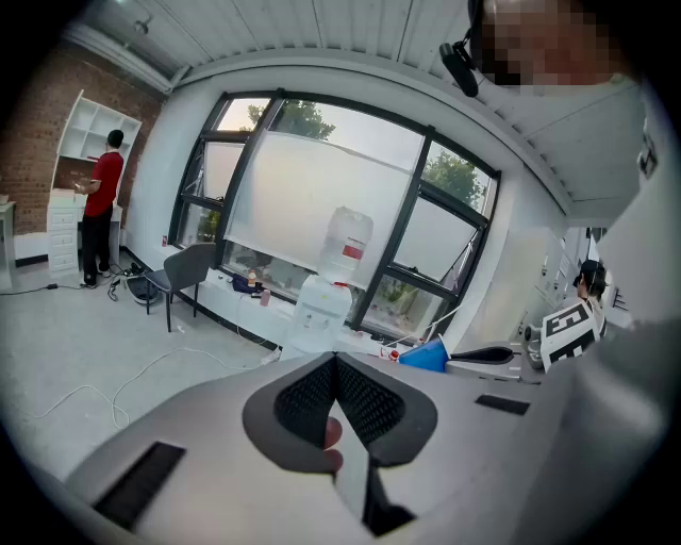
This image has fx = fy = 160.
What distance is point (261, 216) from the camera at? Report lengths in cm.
About 150.7cm

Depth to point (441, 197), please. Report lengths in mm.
About 1301mm

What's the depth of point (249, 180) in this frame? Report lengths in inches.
About 56.8in

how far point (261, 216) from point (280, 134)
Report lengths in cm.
About 92.5cm

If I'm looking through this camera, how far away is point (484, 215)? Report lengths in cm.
About 135.9cm

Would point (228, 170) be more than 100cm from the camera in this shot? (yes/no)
Yes

